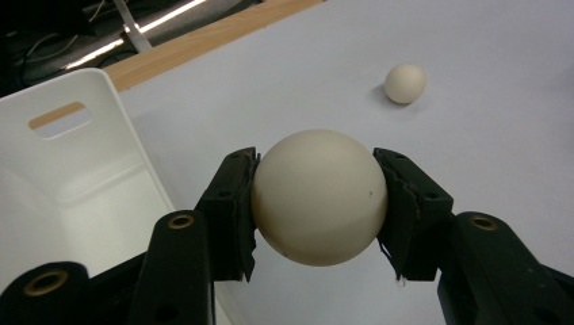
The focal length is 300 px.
If pixel rows were numbered from the bottom of the photo upward, which of the white ball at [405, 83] or the egg at [320, 199] would sit on a higher-numbered row? the white ball
If the white ball and the egg at [320, 199] were lined up directly in front of the lens without changing how far each is from it, which would be at least partly hidden, the white ball or the egg at [320, 199]? the white ball
Calling sorted(objects, key=lambda o: o.y) on pixel coordinates with y pointing down, which is last, the egg at [320, 199] or the white ball? the egg
